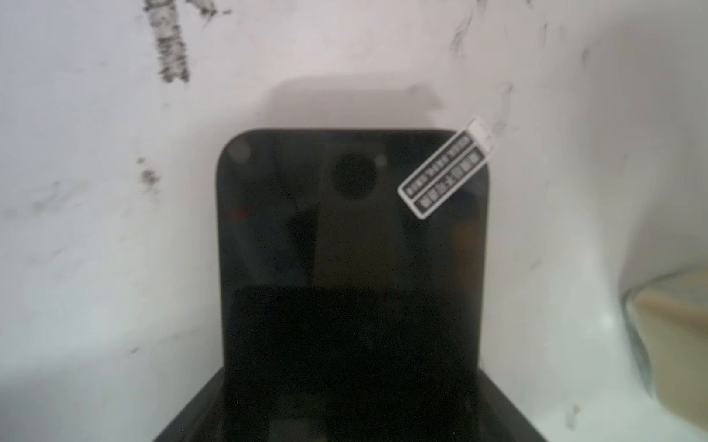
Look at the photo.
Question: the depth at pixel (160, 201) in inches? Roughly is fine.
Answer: 4

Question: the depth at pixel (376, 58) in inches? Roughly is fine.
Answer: 4

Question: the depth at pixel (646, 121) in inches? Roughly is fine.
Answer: 4

